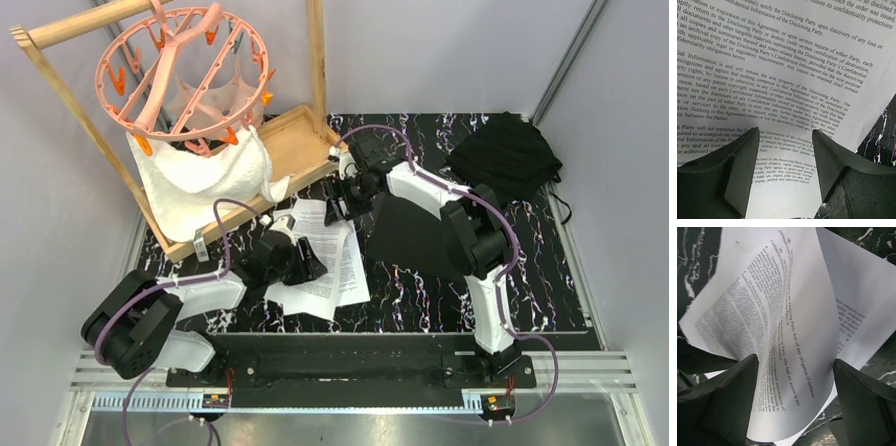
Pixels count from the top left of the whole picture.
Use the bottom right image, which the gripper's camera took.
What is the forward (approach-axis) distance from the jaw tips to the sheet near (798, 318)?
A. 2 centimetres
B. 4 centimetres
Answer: B.
